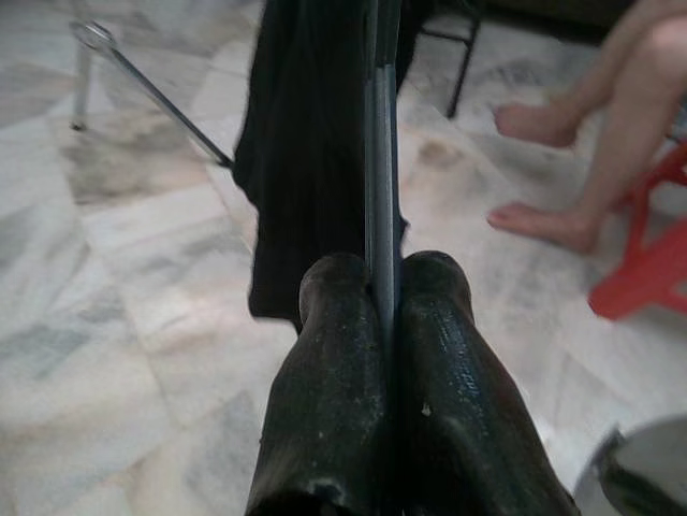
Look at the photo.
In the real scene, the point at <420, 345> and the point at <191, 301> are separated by 88.2 cm, point to point.
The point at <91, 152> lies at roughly 108.1 cm from the camera.
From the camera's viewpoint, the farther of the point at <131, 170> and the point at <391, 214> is the point at <131, 170>.
